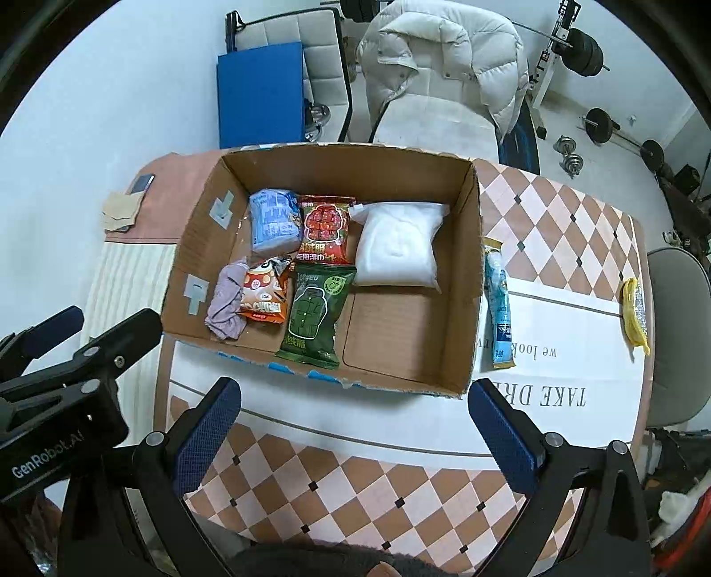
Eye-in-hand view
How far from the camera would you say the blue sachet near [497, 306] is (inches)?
12.3 inches
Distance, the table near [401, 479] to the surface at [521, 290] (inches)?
11.9 inches
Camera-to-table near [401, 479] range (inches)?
11.6 inches
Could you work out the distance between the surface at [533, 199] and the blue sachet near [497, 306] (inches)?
8.3 inches
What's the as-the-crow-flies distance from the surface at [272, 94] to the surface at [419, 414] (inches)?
36.4 inches
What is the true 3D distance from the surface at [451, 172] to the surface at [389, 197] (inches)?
3.8 inches
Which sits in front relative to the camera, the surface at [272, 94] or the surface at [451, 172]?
the surface at [451, 172]
